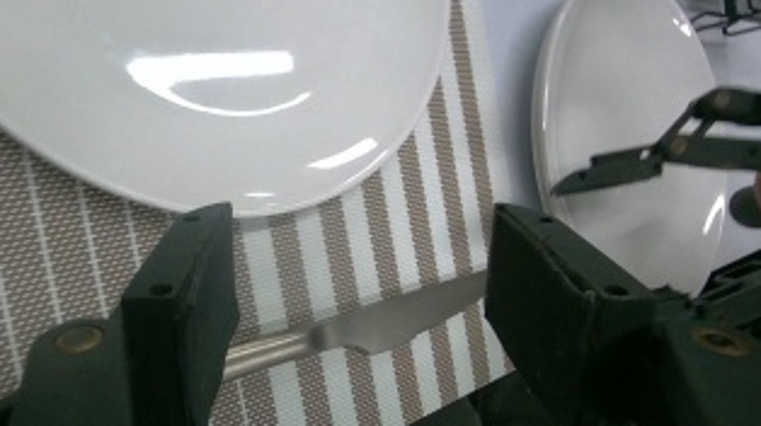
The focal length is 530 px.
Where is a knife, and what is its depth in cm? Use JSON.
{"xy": [376, 327], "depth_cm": 21.8}
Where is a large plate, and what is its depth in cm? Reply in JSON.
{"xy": [202, 56], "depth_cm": 18.2}
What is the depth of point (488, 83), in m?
0.266
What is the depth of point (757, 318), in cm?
19.9
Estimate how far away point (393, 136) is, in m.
0.206
